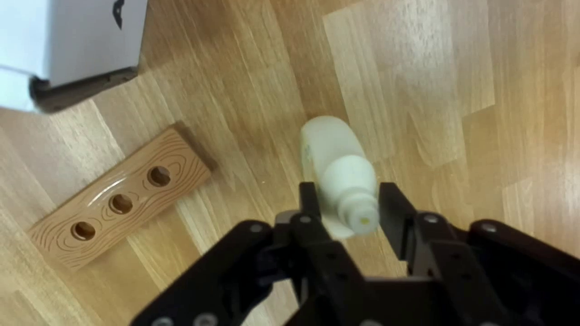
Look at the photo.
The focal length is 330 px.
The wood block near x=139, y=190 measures 3.9 cm across.
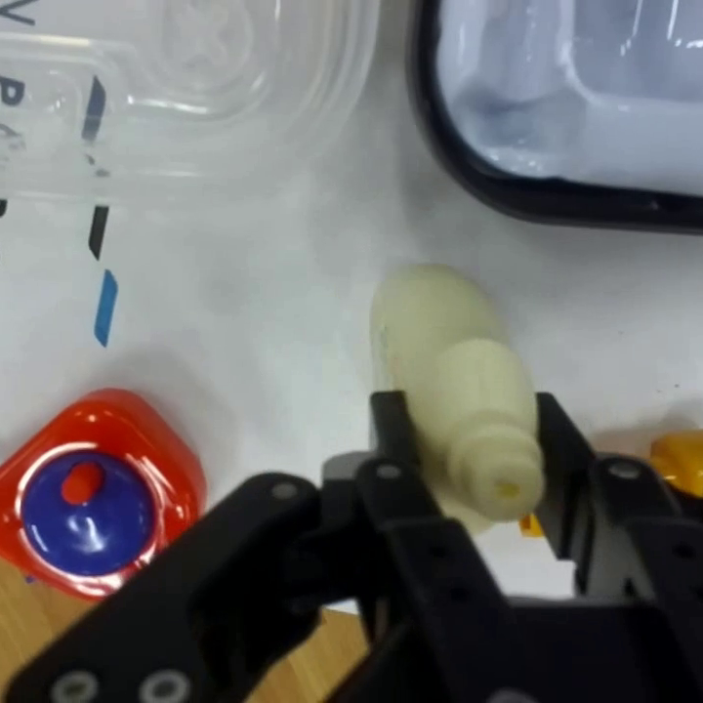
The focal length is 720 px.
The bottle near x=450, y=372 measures 2.7 cm across.
